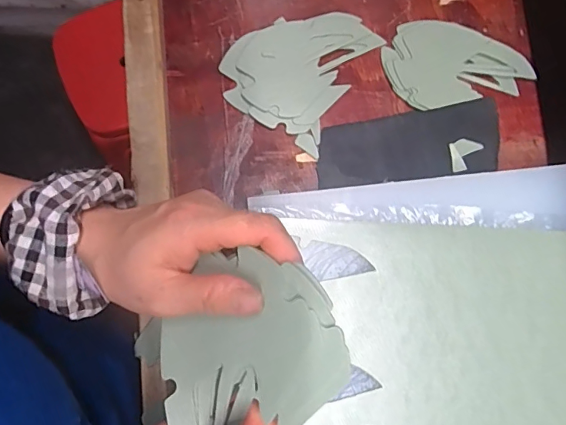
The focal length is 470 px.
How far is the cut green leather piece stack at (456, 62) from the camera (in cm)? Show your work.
Endpoints: (387, 79), (525, 57)
Physical span ≈ 13.4 cm
Apparent span = sqrt((525 - 387)^2 + (79 - 57)^2) = 140 px
Distance = focal length * physical span / apparent span = 470 * 13.4 / 140 = 45.0 cm
